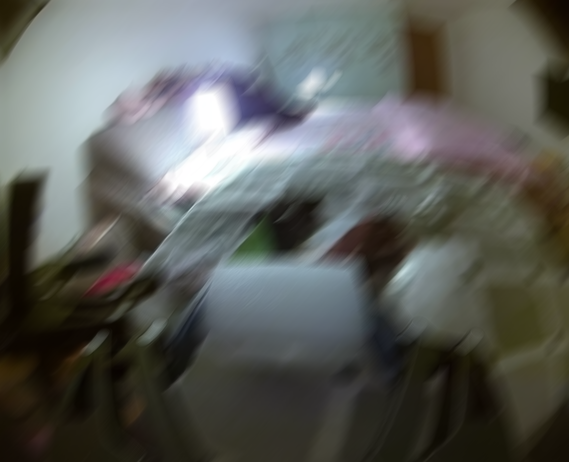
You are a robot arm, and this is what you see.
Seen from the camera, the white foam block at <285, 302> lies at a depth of 9.3 cm.
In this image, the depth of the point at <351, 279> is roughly 10.1 cm.
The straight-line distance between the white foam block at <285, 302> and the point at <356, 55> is 376.7 cm.
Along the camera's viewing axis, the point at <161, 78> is 110.0 cm out.
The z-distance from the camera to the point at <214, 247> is 20.1 cm.
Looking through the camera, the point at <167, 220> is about 82.9 cm away.
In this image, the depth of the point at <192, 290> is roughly 17.7 cm.
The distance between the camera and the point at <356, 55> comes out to 238.8 cm.
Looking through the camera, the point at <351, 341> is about 8.0 cm away.
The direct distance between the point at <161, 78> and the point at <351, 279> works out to 176.4 cm.
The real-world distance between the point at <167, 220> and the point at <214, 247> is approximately 75.7 cm.
